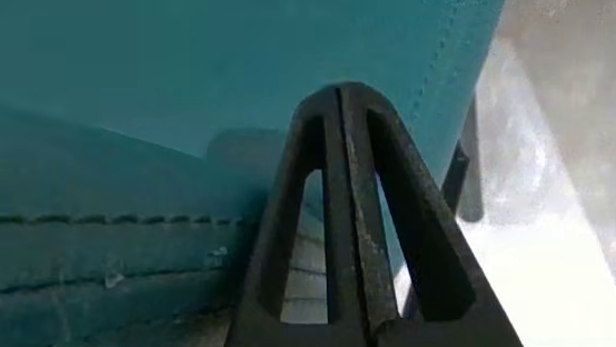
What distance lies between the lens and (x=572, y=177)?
82.6 centimetres

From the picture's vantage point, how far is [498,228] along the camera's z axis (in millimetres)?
811

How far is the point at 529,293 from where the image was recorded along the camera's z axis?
0.773 m

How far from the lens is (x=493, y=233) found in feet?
2.665

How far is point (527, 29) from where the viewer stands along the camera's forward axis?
92.6 cm
